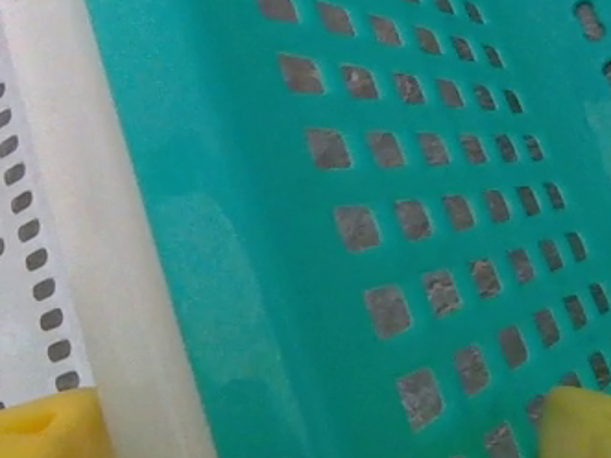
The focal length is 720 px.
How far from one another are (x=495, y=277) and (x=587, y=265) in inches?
1.72

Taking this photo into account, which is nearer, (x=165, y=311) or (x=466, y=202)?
(x=165, y=311)

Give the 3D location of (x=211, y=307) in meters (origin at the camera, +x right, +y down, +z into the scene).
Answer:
(-0.009, 0.008, 0.074)

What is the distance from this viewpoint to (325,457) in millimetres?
71

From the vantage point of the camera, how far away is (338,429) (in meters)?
0.073

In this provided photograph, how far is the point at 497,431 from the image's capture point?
9.6 cm

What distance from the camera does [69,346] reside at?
25.6 centimetres

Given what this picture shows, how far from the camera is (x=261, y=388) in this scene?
7.2cm

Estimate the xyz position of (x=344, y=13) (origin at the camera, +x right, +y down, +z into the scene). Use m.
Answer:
(0.006, -0.033, 0.109)

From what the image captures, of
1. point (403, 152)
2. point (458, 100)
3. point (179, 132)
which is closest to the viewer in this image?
point (179, 132)

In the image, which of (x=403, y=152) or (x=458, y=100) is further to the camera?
(x=458, y=100)

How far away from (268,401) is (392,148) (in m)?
0.046

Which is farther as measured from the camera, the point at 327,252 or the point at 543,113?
the point at 543,113

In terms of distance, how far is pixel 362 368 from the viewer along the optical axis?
80mm

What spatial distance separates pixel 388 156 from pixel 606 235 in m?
0.084

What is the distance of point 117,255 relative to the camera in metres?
0.079

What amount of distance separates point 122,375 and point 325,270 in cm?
2.4

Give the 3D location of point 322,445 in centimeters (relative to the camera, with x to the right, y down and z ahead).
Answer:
(0.2, 2.0, 7.1)

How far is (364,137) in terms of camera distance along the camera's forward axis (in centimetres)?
9.9

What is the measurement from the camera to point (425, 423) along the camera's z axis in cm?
8.5

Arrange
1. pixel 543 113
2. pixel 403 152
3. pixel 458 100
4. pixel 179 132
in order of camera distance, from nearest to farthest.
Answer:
pixel 179 132 → pixel 403 152 → pixel 458 100 → pixel 543 113
